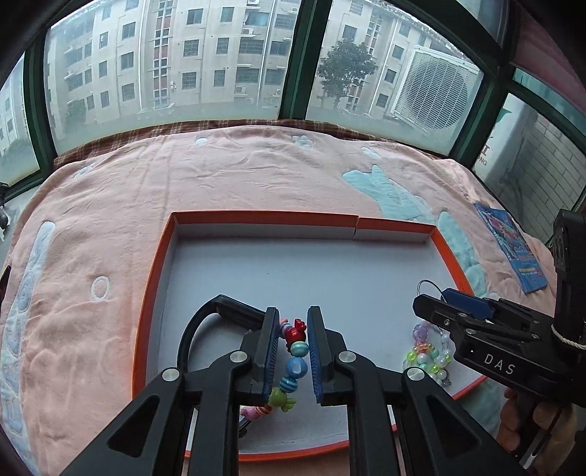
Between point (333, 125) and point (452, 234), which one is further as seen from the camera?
point (333, 125)

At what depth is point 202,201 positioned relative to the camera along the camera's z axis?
0.243 metres

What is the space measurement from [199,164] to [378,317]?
29.8 cm

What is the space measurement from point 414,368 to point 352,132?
50.2 centimetres

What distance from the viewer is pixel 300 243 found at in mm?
224

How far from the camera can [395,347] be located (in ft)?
0.551

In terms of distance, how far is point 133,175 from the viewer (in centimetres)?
25.5

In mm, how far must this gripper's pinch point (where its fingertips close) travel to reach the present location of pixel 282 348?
40

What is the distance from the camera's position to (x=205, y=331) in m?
0.153

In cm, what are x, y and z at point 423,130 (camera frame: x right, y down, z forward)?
(39.2, -37.4, 52.1)

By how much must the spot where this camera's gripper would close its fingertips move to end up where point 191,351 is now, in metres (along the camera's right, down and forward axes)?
(-0.074, 0.035, 0.011)

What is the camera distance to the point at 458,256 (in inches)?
10.47

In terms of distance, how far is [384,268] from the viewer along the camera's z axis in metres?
0.222

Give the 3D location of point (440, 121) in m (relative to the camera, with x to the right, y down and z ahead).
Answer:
(0.454, -0.415, 0.496)

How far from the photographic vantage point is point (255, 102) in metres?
0.383

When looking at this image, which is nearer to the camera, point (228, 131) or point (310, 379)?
point (310, 379)

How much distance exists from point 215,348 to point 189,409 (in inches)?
3.39

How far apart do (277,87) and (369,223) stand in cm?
35.7

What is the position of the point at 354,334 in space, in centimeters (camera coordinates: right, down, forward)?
(4.9, 6.5, 17.2)

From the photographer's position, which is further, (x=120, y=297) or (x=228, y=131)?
(x=228, y=131)

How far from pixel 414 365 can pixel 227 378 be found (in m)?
0.161

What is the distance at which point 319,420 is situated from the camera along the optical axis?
12.4 centimetres

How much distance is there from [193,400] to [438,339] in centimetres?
20.8

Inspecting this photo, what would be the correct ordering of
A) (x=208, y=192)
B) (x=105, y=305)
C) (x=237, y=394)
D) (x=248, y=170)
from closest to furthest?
(x=237, y=394), (x=105, y=305), (x=208, y=192), (x=248, y=170)

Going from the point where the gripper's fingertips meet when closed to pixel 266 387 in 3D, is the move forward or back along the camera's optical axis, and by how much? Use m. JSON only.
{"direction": "back", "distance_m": 0.061}

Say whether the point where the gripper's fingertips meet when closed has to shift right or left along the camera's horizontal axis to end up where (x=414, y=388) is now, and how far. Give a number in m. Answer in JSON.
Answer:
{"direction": "right", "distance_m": 0.041}

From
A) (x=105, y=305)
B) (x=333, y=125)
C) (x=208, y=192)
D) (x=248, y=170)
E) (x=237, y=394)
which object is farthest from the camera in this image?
(x=333, y=125)
